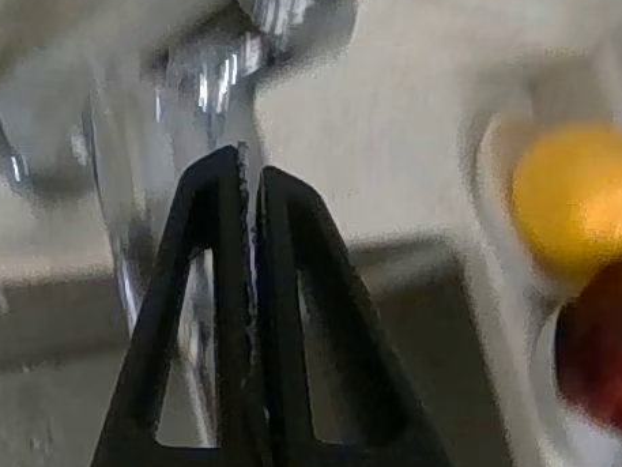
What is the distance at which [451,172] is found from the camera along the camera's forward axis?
1.649ft

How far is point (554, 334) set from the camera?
497mm

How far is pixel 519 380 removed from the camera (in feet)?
1.571

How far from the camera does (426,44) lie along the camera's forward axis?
48.8 centimetres

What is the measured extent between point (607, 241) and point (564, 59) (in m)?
0.134

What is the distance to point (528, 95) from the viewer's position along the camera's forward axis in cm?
58.0

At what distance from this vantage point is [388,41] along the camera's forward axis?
0.467 meters

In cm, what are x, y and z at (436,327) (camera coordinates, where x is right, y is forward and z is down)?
(6.4, 49.5, 5.0)

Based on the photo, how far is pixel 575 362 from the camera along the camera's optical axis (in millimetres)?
483

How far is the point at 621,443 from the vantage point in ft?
1.674

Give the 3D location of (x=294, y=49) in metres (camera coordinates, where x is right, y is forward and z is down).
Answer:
(-0.005, 0.231, -0.047)

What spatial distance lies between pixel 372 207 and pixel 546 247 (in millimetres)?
121

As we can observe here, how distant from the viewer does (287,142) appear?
1.318ft

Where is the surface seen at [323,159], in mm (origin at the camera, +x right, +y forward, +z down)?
(4, 419, -34)
